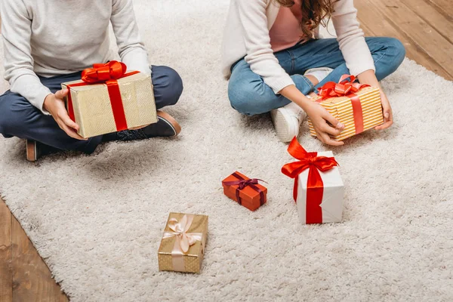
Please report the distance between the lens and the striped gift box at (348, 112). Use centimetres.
Around 237.8cm
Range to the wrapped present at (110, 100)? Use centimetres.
Around 220.1cm
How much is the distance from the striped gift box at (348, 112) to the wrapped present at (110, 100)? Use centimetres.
Around 70.6cm
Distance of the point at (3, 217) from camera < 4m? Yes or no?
Yes
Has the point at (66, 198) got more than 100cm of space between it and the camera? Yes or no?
Yes
